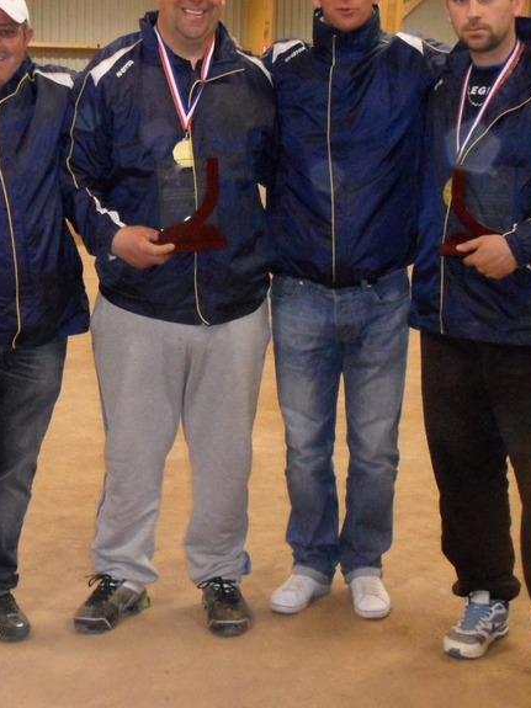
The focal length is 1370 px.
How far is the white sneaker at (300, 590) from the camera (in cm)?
371.9
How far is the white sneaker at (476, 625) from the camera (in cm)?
346.0
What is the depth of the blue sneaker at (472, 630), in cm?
346.0
